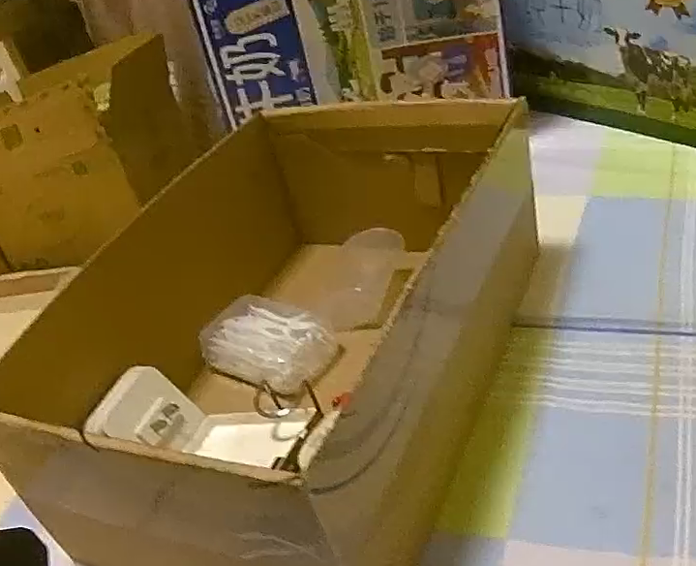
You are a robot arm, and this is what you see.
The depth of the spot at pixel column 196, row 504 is 11 in.
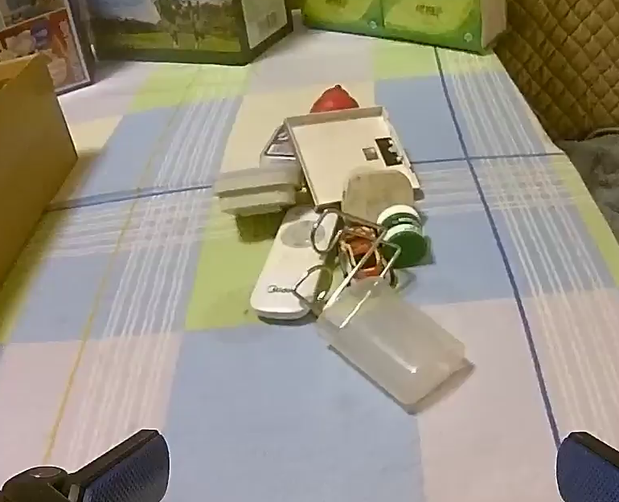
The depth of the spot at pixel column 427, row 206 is 18 in.
